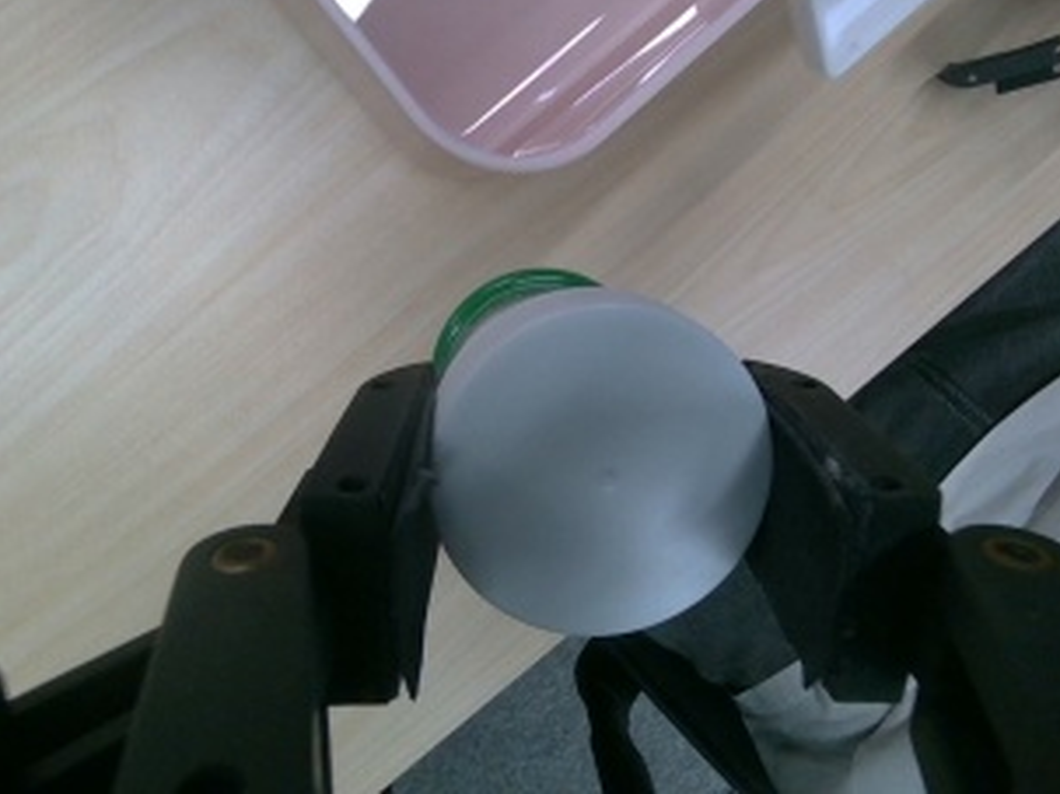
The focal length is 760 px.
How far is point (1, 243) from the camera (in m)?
0.244
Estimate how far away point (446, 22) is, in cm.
25.4
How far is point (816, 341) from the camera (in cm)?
30.9
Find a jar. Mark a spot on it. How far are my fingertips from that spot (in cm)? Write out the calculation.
Where the fingertips would meet: pixel (579, 425), depth ≈ 11.4 cm
Jar: pixel (596, 480), depth ≈ 8.9 cm
Forward = object depth - fingertip depth = 8.9 - 11.4 = -2.5 cm
Right of the fingertips ≈ 0.0 cm
Down from the fingertips ≈ 0.5 cm
Total distance = √(forward² + right² + down²) = √((-2.5)² + 0.0² + 0.5²) = 2.5 cm
